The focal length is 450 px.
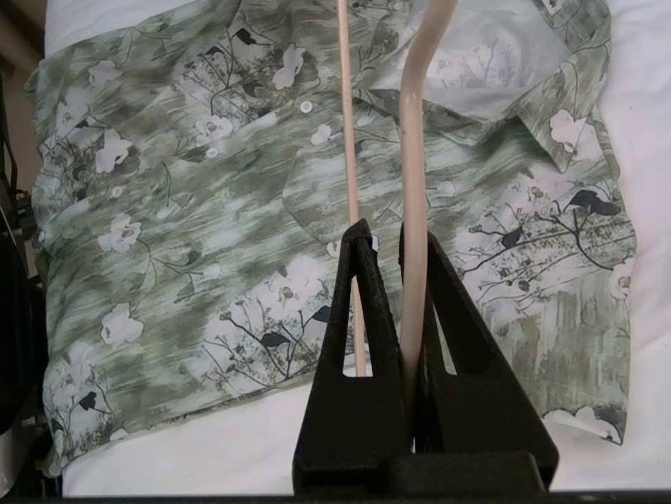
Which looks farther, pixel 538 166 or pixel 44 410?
pixel 44 410

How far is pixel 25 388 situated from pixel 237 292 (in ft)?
0.758

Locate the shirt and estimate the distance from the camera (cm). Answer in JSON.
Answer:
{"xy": [222, 211], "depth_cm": 41.6}

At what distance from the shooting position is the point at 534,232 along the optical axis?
0.319 metres

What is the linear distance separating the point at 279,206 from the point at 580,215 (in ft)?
0.780

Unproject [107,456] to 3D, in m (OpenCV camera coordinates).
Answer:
(-0.175, 0.158, 0.355)

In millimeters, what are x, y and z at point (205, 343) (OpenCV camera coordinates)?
(-104, 73, 368)

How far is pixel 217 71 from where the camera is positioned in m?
0.481

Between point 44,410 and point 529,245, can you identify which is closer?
point 529,245

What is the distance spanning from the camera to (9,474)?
0.381 meters

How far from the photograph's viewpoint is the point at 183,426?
0.347 metres

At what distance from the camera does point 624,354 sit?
0.277 meters

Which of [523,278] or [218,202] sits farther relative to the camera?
[218,202]

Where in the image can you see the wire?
[414,140]

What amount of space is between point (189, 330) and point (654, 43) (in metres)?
0.464

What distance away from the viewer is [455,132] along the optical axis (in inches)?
15.00

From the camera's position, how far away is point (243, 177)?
16.64 inches

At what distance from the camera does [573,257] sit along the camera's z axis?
306 millimetres

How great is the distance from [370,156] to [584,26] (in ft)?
0.660
